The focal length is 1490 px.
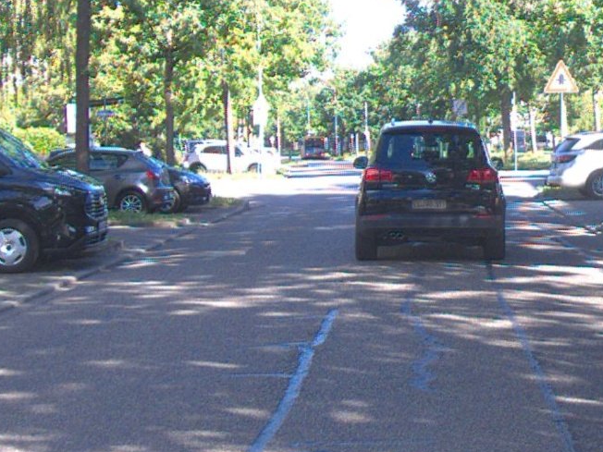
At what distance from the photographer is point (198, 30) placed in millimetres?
38989

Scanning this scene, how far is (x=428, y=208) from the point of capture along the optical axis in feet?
56.5

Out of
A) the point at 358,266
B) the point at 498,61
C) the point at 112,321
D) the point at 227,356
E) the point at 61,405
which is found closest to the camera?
the point at 61,405

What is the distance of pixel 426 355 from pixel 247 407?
213 cm

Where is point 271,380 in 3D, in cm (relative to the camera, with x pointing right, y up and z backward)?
(-18, -93, -965)

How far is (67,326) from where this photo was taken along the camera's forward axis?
1374cm

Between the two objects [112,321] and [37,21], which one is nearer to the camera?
[112,321]

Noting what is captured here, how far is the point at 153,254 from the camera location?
73.9 feet

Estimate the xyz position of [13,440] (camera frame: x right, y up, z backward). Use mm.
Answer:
(-1521, -1086, -8355)

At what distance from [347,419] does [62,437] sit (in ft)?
4.96

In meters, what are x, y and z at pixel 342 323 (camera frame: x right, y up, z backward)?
(0.34, -0.75, -12.26)

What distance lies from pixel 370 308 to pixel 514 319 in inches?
58.4

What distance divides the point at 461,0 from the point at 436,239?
45884mm

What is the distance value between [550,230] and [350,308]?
10.7 meters

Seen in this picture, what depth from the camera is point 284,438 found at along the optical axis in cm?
782

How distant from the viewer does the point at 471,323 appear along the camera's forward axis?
12160 mm

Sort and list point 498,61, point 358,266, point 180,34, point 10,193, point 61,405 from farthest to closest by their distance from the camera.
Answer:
point 498,61, point 180,34, point 10,193, point 358,266, point 61,405

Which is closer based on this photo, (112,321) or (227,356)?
(227,356)

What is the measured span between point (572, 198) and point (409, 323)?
70.9 feet

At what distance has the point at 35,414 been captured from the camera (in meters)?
9.14

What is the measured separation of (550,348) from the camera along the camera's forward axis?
10.6 meters

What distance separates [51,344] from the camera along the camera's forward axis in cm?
1259

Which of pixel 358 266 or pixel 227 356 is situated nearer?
pixel 227 356
